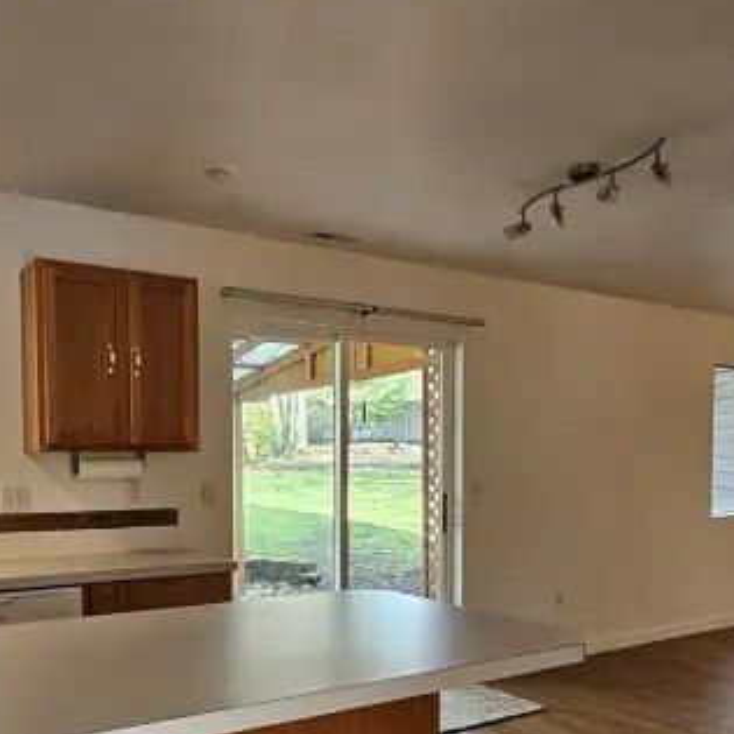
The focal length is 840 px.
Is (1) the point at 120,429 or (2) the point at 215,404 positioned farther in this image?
(2) the point at 215,404

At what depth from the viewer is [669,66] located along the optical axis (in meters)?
2.60

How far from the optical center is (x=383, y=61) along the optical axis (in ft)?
8.42

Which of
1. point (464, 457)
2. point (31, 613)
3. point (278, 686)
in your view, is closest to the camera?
point (278, 686)

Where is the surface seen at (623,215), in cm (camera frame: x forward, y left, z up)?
(407, -119, 68)

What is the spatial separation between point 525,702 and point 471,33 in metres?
3.53

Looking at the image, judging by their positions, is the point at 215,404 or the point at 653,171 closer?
the point at 653,171

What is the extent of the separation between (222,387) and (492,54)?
2.31 m

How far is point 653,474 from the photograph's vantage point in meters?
6.24

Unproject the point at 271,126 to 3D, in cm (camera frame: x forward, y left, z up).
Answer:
(304, 33, 80)

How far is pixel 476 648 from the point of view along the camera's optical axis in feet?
5.70

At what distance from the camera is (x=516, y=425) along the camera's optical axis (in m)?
5.45

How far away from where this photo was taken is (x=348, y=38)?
8.01ft

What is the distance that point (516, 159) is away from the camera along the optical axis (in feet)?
11.0

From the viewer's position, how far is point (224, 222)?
4.23 meters

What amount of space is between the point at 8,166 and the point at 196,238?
1.04 meters

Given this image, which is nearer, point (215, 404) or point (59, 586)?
point (59, 586)

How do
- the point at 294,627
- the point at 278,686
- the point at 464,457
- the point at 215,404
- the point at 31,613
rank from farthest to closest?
the point at 464,457
the point at 215,404
the point at 31,613
the point at 294,627
the point at 278,686

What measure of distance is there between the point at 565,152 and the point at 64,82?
1.75m

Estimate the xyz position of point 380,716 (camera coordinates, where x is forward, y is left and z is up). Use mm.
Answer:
(1817, -32, -795)

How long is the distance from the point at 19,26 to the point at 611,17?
1537mm

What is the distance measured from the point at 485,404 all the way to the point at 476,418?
122mm

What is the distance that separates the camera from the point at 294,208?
3.98 metres
